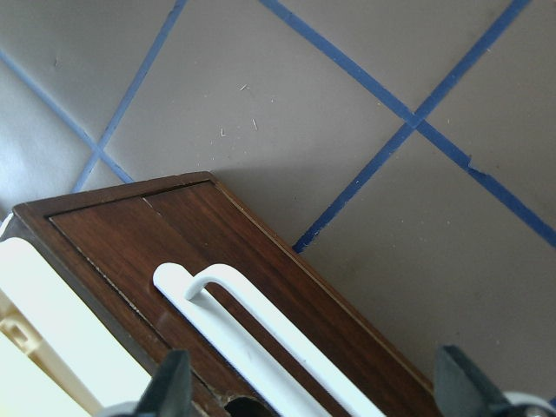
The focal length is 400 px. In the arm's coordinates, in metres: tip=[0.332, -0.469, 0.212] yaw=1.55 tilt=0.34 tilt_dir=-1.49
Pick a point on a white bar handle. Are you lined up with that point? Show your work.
White bar handle: at (333, 380)
Spot straight below the gripper: (375, 241)
Error right in the image ≈ -0.002 m
Error up in the image ≈ -0.040 m
Image right, in the arm's axes = (cos(yaw), sin(yaw)) = (cos(1.55), sin(1.55)) = (0.021, 1.000)
Image up, in the arm's axes = (-sin(yaw), cos(yaw)) = (-1.000, 0.021)
Move = error right * image right + error up * image up = -0.002 * (0.021, 1.000) + (-0.040) * (-1.000, 0.021) = (0.040, -0.003) m
Target = tip + move = (0.332, -0.469) + (0.040, -0.003) = (0.372, -0.472) m
Distance to move = sqrt(0.040^2 + (-0.003)^2) = 0.040 m
Lined up (within 0.02 m)? 0.040 >= 0.02, so no
